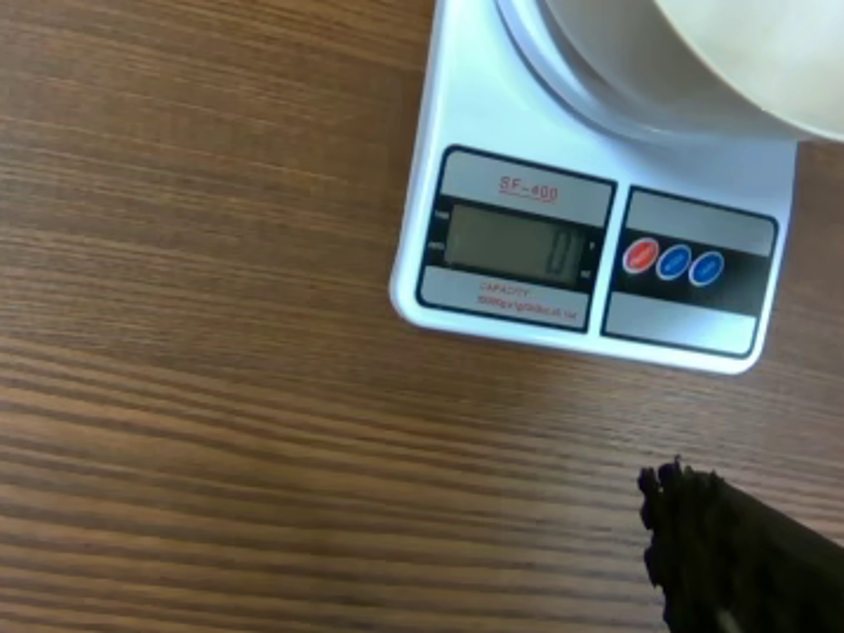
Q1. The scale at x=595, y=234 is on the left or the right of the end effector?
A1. Right

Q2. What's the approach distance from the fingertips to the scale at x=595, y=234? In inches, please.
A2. 6.8 in

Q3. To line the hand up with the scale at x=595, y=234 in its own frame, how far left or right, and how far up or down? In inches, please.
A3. Right: 4.0 in, down: 1.8 in

